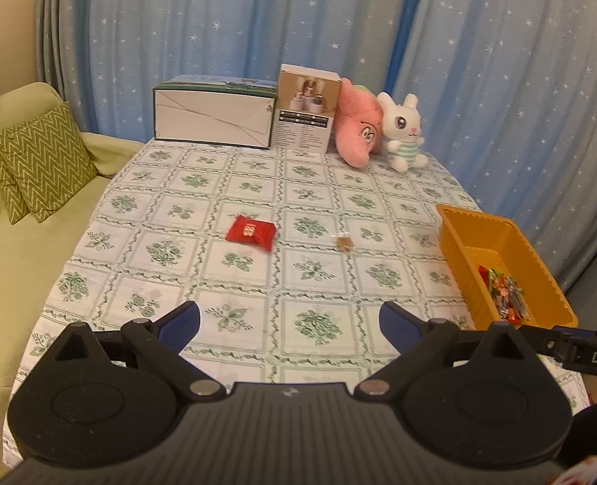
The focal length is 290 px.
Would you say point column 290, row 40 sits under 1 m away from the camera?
Yes.
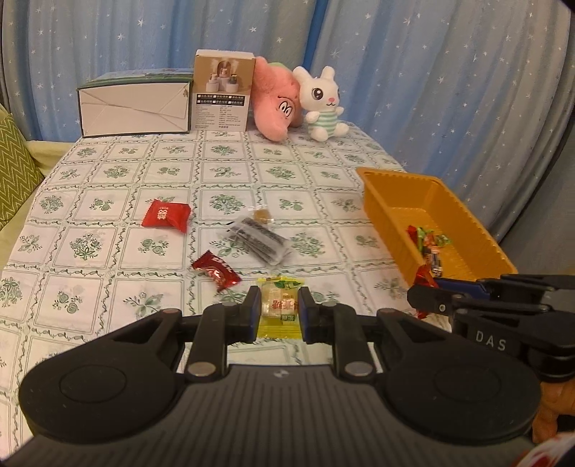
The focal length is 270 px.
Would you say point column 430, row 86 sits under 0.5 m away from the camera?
No.
